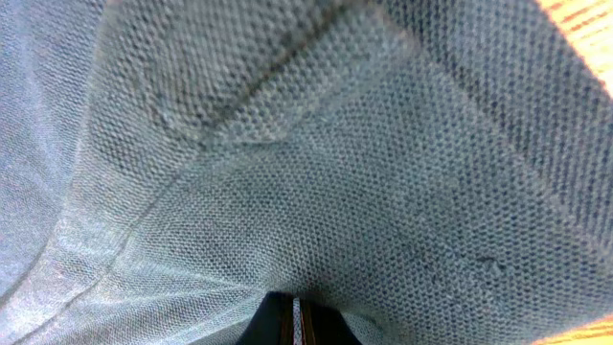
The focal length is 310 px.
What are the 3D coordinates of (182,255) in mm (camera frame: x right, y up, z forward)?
(-35, -24, 90)

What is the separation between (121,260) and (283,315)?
0.217 ft

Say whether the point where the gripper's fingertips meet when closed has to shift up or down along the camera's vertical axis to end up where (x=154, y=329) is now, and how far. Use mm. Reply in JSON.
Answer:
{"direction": "down", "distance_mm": 23}

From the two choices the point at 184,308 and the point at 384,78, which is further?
the point at 184,308

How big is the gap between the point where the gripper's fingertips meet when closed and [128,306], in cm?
6.8

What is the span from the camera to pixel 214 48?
0.066 metres

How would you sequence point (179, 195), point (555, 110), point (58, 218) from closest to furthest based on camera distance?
point (555, 110)
point (179, 195)
point (58, 218)

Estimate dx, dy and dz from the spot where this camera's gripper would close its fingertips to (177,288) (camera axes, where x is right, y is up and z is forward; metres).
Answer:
(-0.040, -0.003, 0.004)

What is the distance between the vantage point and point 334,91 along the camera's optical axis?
0.067 meters

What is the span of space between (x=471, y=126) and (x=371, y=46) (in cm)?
2.7

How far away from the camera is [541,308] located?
0.068 m

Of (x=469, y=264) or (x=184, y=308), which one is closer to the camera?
(x=469, y=264)

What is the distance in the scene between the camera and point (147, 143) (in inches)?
3.15

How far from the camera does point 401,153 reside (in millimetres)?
69

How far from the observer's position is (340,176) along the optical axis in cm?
7.5

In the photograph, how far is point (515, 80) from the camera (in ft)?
0.199

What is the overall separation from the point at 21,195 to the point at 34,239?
18 mm

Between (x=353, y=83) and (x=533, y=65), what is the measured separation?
0.113 feet

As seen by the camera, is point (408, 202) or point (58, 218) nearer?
point (408, 202)

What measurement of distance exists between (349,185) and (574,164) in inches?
1.81

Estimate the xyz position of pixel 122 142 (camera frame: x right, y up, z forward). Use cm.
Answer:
(-4.8, 0.8, 8.2)

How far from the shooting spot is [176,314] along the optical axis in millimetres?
105

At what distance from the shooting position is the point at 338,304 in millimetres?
76

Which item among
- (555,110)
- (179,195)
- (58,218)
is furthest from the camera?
(58,218)

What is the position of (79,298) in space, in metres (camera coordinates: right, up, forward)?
(-0.087, -0.049, 0.119)

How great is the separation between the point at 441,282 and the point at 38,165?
0.416ft

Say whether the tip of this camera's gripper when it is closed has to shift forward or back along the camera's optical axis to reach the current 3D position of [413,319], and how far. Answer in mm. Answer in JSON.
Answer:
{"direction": "back", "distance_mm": 22}
